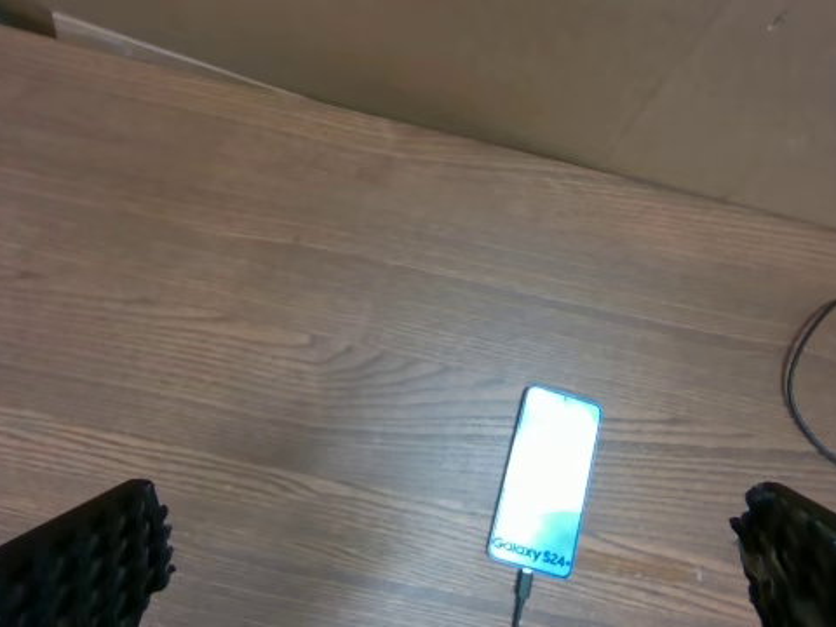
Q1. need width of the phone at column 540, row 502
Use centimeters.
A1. 7.6 centimeters, roughly.

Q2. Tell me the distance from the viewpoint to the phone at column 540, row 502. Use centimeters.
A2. Approximately 50.3 centimeters.

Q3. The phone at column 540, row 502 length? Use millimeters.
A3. It measures roughly 155 millimeters.

